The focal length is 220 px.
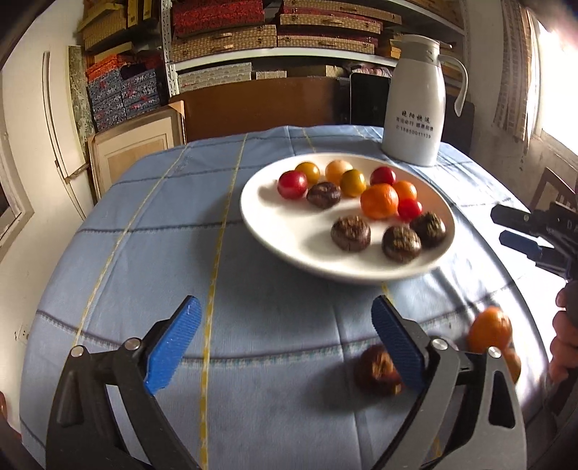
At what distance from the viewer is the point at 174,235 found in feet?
0.832

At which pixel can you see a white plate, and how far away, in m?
[289,231], 0.237 m

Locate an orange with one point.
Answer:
(490, 329)

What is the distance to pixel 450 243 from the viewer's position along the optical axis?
17.7cm

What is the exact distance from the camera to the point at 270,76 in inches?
36.92

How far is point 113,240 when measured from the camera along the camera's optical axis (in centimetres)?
24.8

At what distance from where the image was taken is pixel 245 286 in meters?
0.197

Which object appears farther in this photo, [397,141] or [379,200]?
[397,141]

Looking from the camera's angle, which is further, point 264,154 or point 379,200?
point 264,154

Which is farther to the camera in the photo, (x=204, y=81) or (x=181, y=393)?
(x=204, y=81)

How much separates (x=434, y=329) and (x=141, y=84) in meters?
1.493

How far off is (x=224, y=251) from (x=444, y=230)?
9.41 inches

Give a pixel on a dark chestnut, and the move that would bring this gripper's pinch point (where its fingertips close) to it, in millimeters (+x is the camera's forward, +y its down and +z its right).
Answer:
[376, 369], offset (-13, 50, 59)

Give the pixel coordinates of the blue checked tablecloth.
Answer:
(163, 235)

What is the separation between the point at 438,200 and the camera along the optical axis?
240mm

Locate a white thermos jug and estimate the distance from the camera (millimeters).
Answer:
(415, 109), 332 millimeters

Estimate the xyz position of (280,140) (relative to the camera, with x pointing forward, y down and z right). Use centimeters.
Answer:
(50.0, -23.5, -1.2)

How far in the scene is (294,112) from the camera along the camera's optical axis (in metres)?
1.023

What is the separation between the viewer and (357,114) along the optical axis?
0.986m

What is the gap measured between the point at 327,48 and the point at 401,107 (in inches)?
33.50

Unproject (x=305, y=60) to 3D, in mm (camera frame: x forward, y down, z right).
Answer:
(928, -968, 108)

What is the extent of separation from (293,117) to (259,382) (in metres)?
1.165
